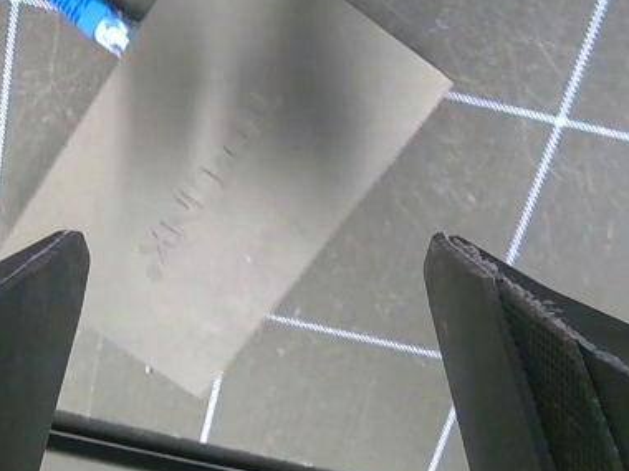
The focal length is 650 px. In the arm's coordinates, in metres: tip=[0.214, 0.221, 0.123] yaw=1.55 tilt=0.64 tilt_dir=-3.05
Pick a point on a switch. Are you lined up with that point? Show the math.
Switch: at (232, 190)
Spot straight below the gripper: (278, 163)
Error right in the picture ≈ -0.017 m
Error up in the picture ≈ -0.010 m
Picture right, in the arm's axes = (cos(yaw), sin(yaw)) = (cos(1.55), sin(1.55)) = (0.021, 1.000)
Picture up, in the arm's axes = (-sin(yaw), cos(yaw)) = (-1.000, 0.021)
Move = error right * picture right + error up * picture up = -0.017 * (0.021, 1.000) + (-0.010) * (-1.000, 0.021) = (0.010, -0.017) m
New position = tip + move = (0.214, 0.221) + (0.010, -0.017) = (0.224, 0.204) m
Length of the move = sqrt(0.010^2 + (-0.017)^2) = 0.01972 m
Lined up (within 0.02 m)? 0.01972 < 0.02, so yes
